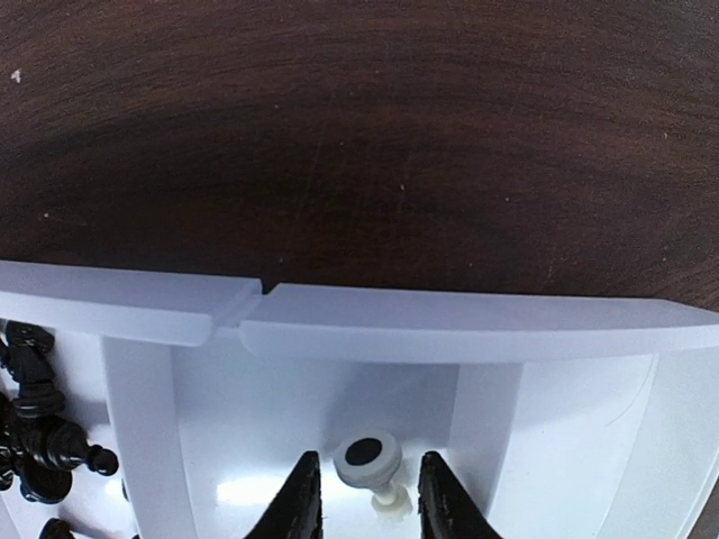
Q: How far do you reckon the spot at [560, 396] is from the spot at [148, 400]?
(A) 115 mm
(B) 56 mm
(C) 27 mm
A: A
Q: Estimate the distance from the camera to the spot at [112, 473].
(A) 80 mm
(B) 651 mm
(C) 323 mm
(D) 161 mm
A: A
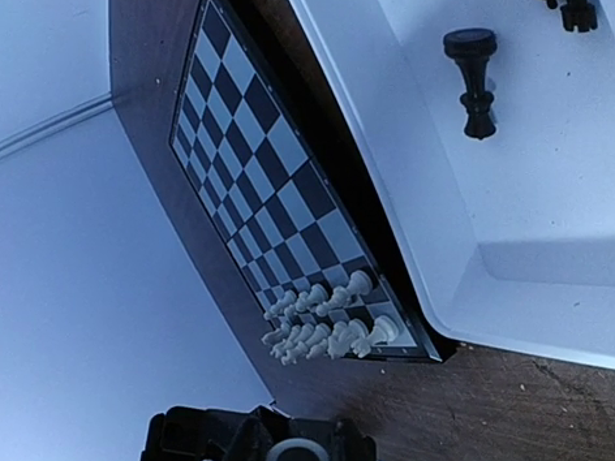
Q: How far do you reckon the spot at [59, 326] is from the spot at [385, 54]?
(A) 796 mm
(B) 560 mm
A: A
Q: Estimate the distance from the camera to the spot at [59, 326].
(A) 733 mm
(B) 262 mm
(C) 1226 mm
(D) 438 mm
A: A
